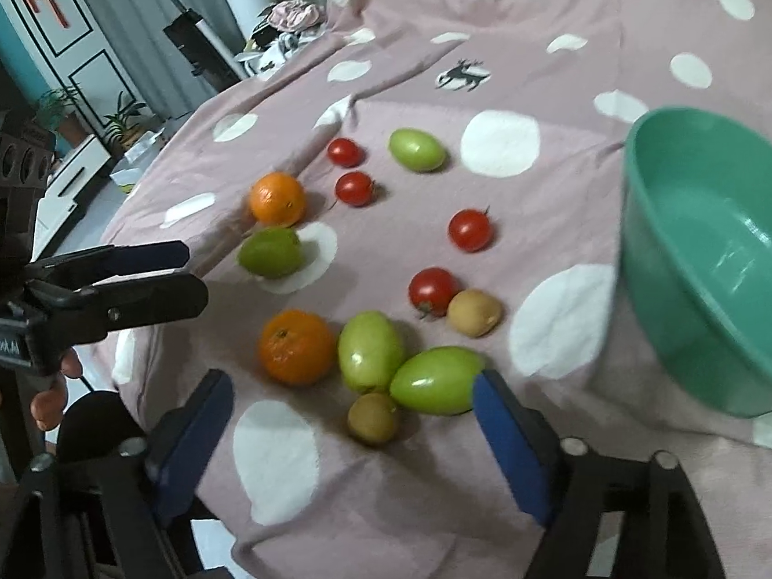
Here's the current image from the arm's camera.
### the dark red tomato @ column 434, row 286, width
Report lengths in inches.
I'd estimate 1.0 in.

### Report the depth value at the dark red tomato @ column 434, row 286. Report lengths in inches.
It's 7.6 in away.

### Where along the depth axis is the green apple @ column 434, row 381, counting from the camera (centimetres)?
About 15.2 cm.

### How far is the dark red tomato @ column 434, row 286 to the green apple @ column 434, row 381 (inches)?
About 2.3 in, straight-line.

